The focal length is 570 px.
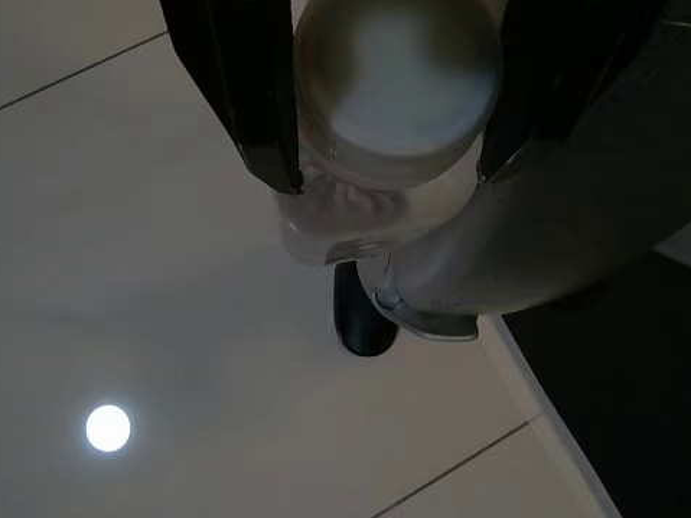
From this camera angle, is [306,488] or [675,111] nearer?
[675,111]

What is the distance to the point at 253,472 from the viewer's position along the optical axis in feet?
1.901

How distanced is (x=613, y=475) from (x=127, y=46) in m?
0.706

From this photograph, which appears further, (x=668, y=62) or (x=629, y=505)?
(x=629, y=505)

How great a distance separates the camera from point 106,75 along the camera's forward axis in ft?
2.068

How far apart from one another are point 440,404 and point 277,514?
0.201m

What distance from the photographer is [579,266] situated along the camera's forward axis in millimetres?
189

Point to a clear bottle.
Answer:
(395, 49)

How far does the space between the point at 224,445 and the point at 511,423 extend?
302 mm

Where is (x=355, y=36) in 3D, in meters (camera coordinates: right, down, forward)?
(0.002, -0.035, 0.091)

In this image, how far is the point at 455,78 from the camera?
92 mm

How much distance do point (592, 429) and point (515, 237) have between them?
517mm

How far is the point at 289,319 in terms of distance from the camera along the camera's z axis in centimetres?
60.6

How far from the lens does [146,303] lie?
1.952 ft

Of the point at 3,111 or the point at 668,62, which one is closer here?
the point at 668,62

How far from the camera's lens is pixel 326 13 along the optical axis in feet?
0.300

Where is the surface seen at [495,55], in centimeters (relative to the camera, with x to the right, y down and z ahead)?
(2.5, -3.3, 9.4)

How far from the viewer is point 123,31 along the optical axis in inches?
25.21
